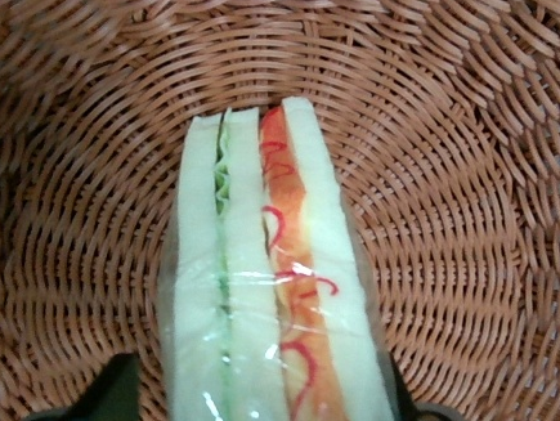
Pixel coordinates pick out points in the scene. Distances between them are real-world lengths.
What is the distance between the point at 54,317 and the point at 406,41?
0.18 meters

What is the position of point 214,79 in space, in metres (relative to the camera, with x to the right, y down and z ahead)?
(-0.026, -0.052, 0.200)

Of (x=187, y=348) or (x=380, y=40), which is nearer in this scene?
(x=187, y=348)

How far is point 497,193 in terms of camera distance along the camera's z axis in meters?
0.21

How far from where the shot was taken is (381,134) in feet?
0.67

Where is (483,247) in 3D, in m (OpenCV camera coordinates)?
(0.089, 0.016, 0.213)

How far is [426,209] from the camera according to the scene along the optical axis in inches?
8.23

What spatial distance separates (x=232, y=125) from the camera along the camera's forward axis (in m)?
0.18

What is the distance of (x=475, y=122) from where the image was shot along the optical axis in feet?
0.68

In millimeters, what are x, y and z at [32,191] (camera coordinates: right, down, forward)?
(-96, -8, 202)

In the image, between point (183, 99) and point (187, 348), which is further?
point (183, 99)

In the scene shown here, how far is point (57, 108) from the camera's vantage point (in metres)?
0.20

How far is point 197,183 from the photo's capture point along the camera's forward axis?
16.5 centimetres

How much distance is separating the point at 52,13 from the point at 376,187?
13.5cm

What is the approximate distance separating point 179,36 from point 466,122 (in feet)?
0.40

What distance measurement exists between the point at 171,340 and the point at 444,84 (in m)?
0.15

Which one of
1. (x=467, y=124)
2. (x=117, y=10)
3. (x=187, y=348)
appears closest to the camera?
(x=187, y=348)

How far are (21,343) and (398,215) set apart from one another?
163mm

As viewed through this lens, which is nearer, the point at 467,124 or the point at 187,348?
the point at 187,348

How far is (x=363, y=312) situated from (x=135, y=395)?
74mm

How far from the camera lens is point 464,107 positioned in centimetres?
20.5

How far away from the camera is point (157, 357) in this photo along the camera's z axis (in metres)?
0.21

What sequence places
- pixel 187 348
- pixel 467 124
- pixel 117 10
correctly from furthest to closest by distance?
pixel 467 124 → pixel 117 10 → pixel 187 348
